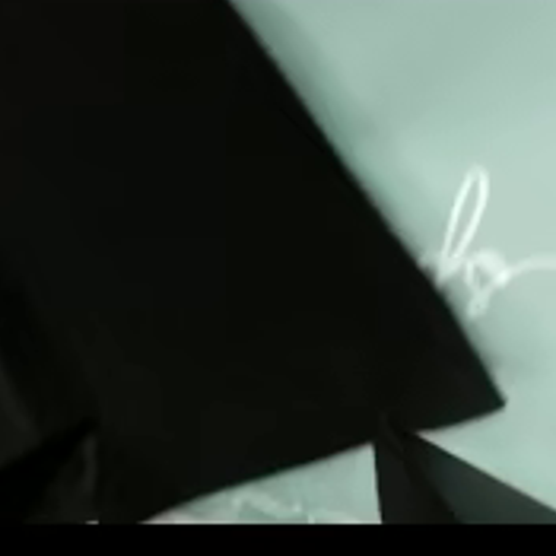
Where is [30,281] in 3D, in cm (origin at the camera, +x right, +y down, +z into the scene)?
(-10.1, 0.1, 29.2)

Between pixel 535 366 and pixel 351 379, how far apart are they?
0.059 m

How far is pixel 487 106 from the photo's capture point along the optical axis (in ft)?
0.640

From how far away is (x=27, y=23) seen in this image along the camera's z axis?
0.239 meters

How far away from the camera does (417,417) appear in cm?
24.7

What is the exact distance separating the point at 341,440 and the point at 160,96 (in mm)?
135

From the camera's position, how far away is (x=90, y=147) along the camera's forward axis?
252mm

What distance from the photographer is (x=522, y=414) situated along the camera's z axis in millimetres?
233

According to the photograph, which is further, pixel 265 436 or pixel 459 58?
pixel 265 436

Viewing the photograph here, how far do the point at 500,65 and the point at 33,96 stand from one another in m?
0.156

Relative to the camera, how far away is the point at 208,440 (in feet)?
0.943

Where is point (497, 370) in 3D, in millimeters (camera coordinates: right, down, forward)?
(68, 29, 230)

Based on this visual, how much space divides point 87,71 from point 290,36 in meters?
0.073

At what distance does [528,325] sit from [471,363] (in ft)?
0.073

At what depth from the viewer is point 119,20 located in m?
0.228

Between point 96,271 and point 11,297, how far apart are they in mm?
45

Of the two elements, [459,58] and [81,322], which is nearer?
[459,58]

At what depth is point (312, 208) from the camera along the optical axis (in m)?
0.229

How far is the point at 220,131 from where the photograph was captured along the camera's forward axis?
0.230 metres

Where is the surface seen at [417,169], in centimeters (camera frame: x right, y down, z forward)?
(4.0, -3.1, 21.1)

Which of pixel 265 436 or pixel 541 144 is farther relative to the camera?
pixel 265 436
